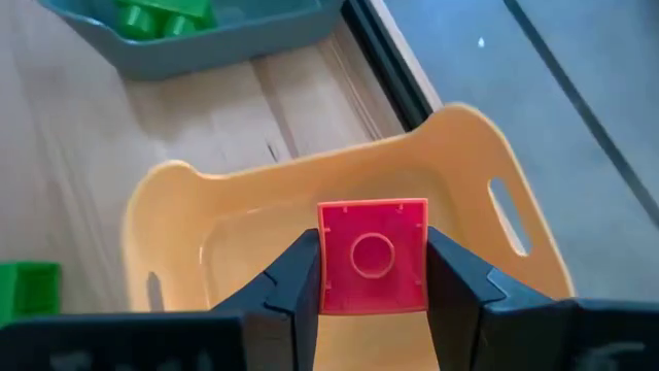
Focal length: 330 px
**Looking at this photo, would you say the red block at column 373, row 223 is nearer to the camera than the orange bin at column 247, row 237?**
yes

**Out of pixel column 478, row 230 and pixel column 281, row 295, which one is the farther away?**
pixel column 478, row 230

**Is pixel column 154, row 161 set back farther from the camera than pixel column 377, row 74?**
no

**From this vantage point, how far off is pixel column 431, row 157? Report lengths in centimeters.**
about 24.7 centimetres

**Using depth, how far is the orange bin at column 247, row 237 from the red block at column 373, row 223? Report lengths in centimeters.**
about 15.6 centimetres

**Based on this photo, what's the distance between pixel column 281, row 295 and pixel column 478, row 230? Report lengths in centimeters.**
about 20.0 centimetres

